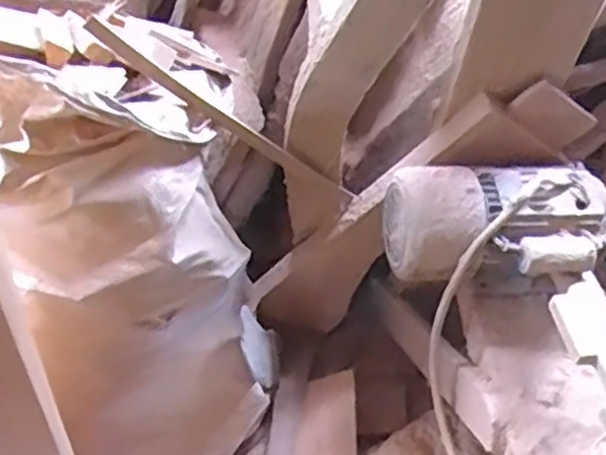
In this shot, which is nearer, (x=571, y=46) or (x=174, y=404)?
(x=571, y=46)

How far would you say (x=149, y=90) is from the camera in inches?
39.71

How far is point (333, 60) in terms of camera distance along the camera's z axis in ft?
3.363

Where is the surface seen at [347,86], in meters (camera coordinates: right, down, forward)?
(0.065, -0.206, 1.054)

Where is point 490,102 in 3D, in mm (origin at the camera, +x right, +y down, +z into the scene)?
(282, -187, 1091)

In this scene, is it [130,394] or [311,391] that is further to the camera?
[311,391]

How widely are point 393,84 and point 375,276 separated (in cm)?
38.8

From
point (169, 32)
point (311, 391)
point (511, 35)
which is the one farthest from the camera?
point (311, 391)

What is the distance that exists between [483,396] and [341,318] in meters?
0.392

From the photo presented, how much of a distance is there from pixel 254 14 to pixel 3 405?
2.606 ft

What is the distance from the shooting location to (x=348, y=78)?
3.421 feet

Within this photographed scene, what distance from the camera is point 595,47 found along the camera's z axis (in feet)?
4.506

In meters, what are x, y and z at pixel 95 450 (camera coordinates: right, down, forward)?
(-0.316, 0.341, 1.096)

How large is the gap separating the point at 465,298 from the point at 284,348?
15.55 inches

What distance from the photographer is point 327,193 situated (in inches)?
48.41

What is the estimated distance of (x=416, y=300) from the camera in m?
1.426

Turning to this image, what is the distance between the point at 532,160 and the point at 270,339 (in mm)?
561

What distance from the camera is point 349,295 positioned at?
4.534 feet

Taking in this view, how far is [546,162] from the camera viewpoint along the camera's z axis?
117.1 centimetres

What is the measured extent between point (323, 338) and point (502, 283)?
405mm

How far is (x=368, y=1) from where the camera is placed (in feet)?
3.097

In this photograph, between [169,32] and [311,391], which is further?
[311,391]

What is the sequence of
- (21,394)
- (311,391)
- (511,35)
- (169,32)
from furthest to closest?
(311,391) > (169,32) > (511,35) > (21,394)
